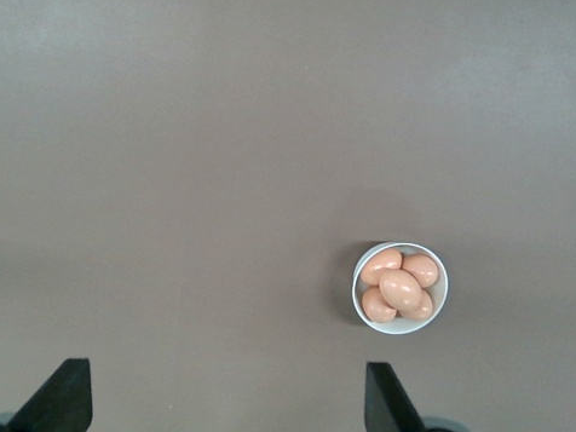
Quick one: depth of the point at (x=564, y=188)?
~62.4 cm
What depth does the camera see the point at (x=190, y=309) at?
~61.3 cm
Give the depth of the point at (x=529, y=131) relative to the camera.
~60.3 cm
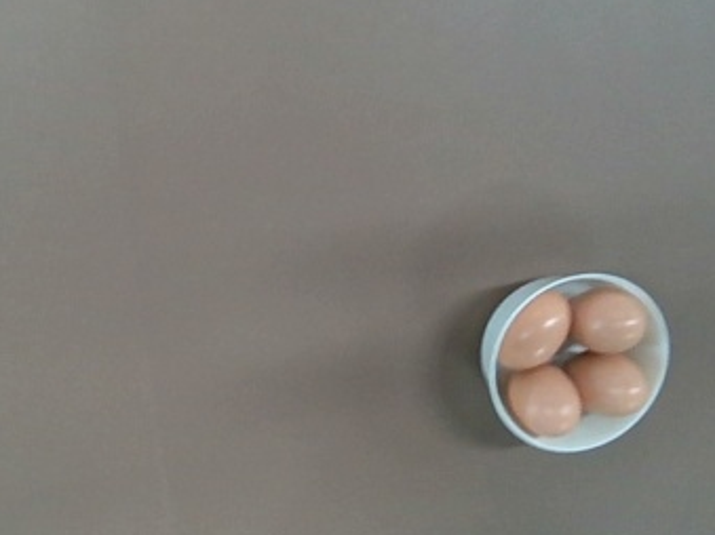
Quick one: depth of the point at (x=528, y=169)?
~55.4 cm
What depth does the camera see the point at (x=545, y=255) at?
~56.9 cm
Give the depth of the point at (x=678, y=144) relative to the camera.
~57.5 cm
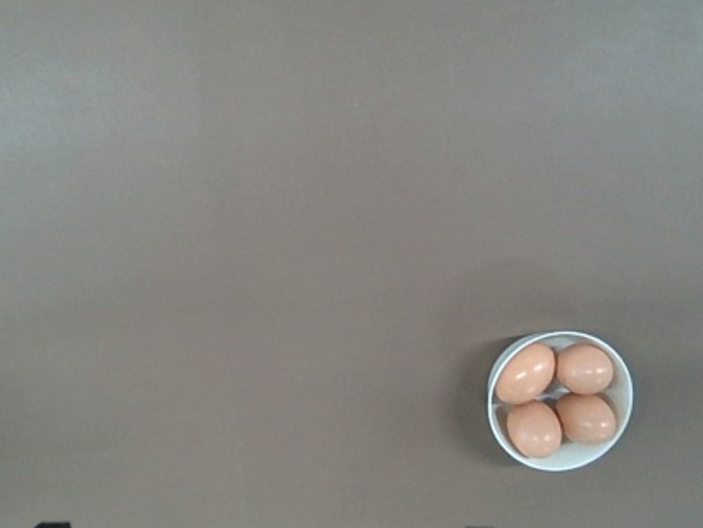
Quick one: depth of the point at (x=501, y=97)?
~55.5 cm
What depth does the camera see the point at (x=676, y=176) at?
~57.1 cm
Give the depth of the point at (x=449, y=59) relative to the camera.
~54.9 cm
